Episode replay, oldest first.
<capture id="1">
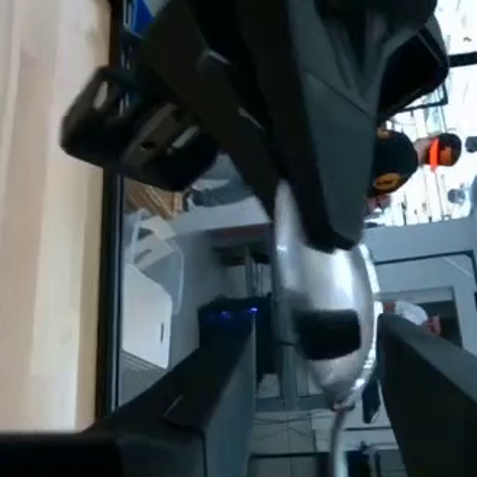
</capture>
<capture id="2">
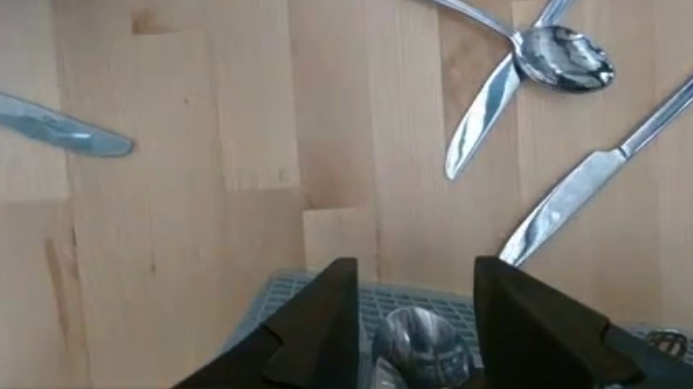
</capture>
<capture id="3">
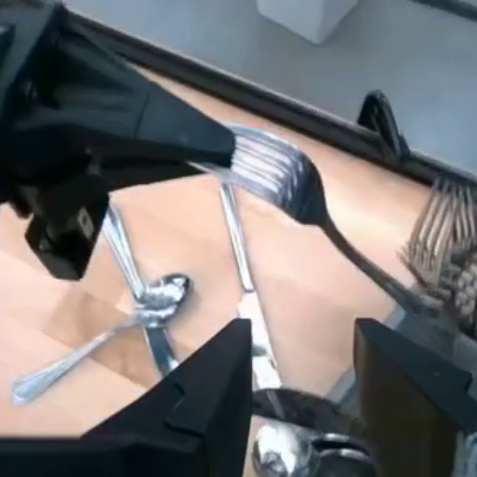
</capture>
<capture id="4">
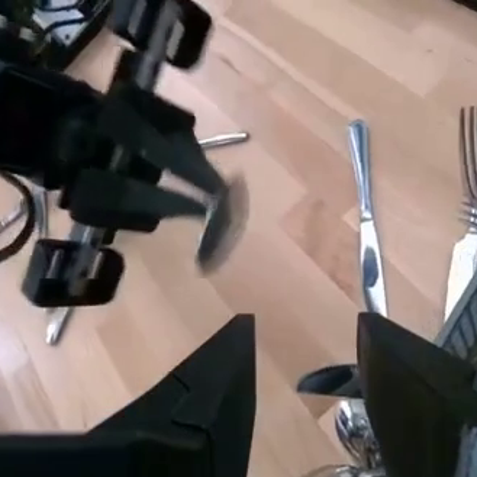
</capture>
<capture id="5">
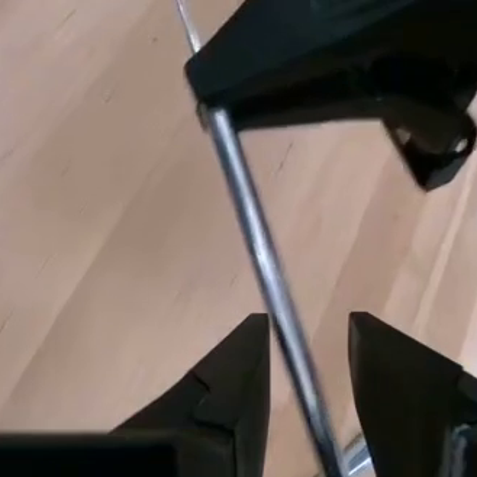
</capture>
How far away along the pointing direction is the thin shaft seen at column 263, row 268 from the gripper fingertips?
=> 0.9 cm
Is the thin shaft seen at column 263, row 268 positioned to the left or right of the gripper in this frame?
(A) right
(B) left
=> B
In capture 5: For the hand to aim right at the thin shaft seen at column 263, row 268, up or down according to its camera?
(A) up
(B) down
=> A
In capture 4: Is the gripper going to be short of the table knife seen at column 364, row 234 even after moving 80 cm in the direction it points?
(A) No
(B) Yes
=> A
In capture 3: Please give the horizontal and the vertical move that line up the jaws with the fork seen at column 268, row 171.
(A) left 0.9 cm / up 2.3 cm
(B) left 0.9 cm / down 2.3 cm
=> A
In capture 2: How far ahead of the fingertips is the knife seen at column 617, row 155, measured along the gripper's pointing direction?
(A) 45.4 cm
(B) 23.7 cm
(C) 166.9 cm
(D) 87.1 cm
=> B
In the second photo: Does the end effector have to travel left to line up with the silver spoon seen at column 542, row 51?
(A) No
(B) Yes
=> A
